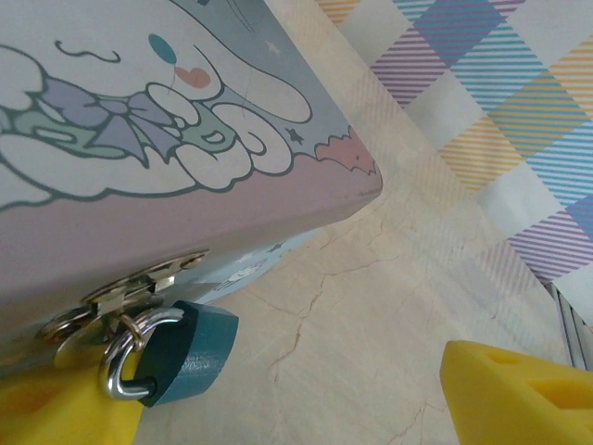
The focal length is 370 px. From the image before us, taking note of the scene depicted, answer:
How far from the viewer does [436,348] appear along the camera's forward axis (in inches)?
9.05

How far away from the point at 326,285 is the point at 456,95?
0.479m

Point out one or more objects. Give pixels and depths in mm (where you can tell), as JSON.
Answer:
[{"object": "pale blue tin box", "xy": [176, 120], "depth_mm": 70}, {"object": "silver shackle", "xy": [125, 357], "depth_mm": 73}, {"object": "metal hasp", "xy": [139, 289]}, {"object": "padlock", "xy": [190, 352], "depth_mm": 81}]

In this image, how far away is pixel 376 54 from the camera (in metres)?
0.586

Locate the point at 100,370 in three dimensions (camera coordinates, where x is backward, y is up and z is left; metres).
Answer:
(-0.073, -0.030, 0.038)

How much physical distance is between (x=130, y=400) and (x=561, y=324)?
541 millimetres

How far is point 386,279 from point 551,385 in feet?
0.545

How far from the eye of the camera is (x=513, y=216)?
1.814ft

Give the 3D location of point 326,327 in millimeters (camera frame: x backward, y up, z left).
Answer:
(-175, -50, -17)

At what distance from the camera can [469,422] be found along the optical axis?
80 mm

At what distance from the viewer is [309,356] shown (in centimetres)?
15.8

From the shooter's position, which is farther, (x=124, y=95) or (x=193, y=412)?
(x=193, y=412)

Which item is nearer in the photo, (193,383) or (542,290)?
(193,383)

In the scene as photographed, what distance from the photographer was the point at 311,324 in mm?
169

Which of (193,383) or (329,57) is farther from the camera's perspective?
(329,57)

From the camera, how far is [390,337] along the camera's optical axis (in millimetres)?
203

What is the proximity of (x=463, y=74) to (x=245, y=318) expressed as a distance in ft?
1.772

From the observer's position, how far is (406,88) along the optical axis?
0.578 metres
